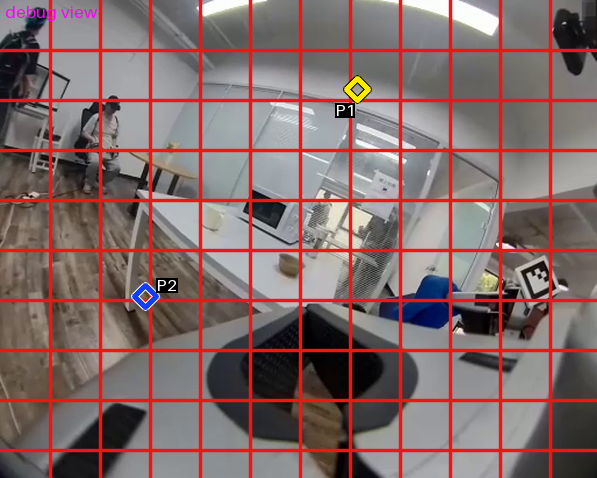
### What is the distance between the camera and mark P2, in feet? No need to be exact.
That's 3 feet.

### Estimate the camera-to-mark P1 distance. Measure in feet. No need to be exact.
About 5 feet from the camera.

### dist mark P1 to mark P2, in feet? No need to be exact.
~10 feet

